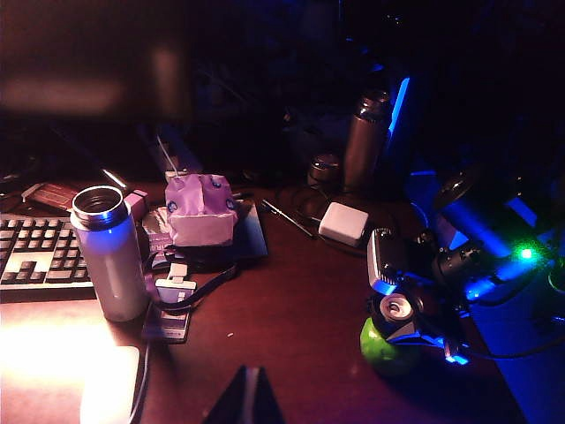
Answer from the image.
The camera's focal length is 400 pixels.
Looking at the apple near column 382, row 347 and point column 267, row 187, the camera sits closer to the apple near column 382, row 347.
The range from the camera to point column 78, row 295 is 0.606 metres.
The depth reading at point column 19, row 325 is 0.561 metres.
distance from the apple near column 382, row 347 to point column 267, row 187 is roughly 0.448 metres
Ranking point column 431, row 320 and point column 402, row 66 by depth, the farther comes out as point column 402, row 66.
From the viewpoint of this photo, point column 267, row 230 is 0.756 metres away.
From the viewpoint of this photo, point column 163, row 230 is 0.719 metres away.
